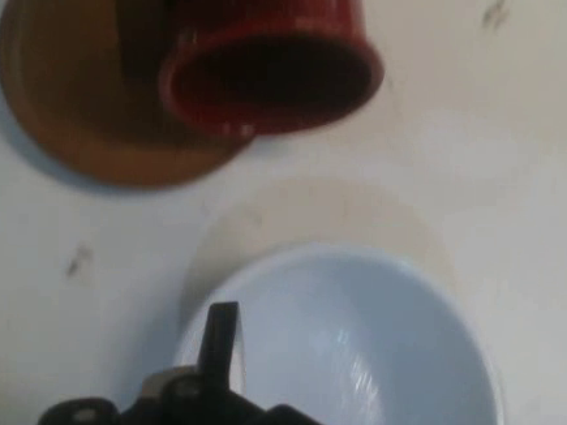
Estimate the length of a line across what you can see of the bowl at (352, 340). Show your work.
Actual size ≈ 14.2 cm
Edge pixels: (219, 287), (500, 400)
Size in the image = √((500 - 219)² + (400 - 287)²) = 303 px
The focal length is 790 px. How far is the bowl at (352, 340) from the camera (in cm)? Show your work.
Distance = focal length · actual size / size in the image = 790 · 14.2 / 303 = 37.0 cm
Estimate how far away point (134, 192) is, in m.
0.394
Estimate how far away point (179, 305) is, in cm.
38.1
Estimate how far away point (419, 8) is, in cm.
45.0
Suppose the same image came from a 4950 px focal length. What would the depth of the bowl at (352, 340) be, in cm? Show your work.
Distance = focal length · actual size / size in the image = 4950 · 14.2 / 303 = 232.0 cm
